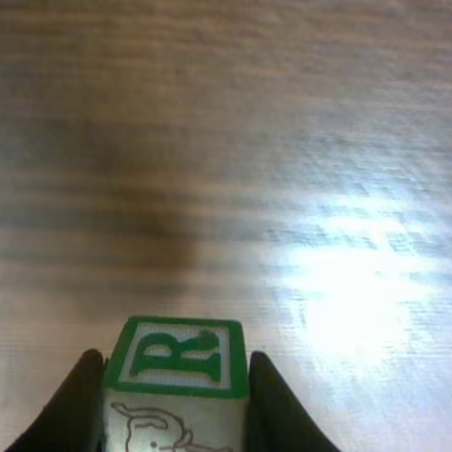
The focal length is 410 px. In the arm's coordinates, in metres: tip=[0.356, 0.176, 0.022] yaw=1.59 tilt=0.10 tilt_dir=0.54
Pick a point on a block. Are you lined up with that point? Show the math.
Block: at (177, 358)
Going straight down, the gripper lands at: (169, 292)
Gap right in the image ~ 0.000 m
Gap up in the image ~ 0.012 m, ignoring height (the point only appears below the landing spot because of the viewpoint)
Image right, in the arm's axes = (cos(yaw), sin(yaw)) = (cos(1.59), sin(1.59)) = (-0.019, 1.000)
Image up, in the arm's axes = (-sin(yaw), cos(yaw)) = (-1.000, -0.019)
Move = gap right * image right + gap up * image up = 0.000 * (-0.019, 1.000) + 0.012 * (-1.000, -0.019) = (-0.012, 0.000) m
Goal = tip + move = (0.356, 0.176) + (-0.012, 0.000) = (0.344, 0.176) m
Length of the move = sqrt((-0.012)**2 + 0.000**2) = 0.012 m
Lined up (within 0.02 m)? 0.012 < 0.02, so yes
